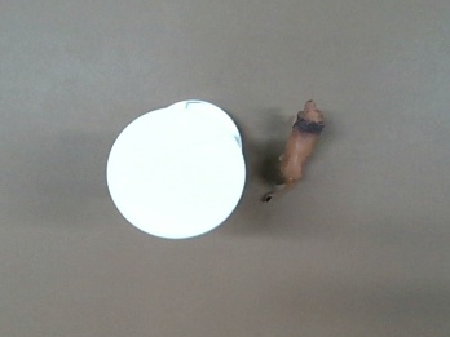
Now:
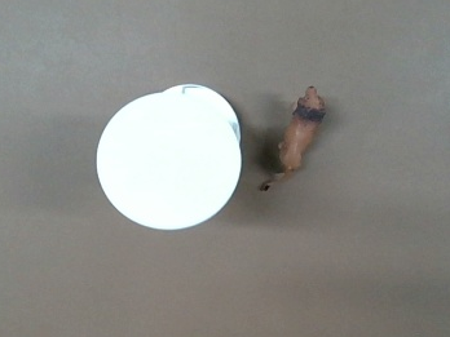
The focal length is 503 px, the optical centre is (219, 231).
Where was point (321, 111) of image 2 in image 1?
[320, 124]
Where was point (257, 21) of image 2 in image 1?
[257, 39]
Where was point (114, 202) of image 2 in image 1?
[124, 213]
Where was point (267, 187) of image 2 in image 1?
[268, 198]
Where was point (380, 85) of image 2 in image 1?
[376, 99]
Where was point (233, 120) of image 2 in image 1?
[235, 134]
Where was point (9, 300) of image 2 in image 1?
[17, 313]
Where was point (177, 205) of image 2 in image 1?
[185, 215]
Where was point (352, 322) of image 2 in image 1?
[354, 329]
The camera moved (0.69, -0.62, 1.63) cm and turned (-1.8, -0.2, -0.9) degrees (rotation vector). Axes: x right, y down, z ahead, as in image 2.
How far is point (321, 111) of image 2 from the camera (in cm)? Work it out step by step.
Same point in image 1: (320, 124)
Lens distortion: small
With the camera's turn undone = (320, 124) rotated by (1.8, 0.2, 0.9) degrees = (324, 109)
Parallax in x = 324 - 321 = 3 px, too small to triangulate
Estimated depth ≈ 53.4 cm
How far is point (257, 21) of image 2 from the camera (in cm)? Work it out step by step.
Same point in image 1: (257, 39)
Lens distortion: small
With the camera's turn undone = (257, 39) rotated by (1.8, 0.2, 0.9) degrees = (262, 21)
Parallax in x = 262 - 257 = 5 px, too small to triangulate
Estimated depth ≈ 58.4 cm
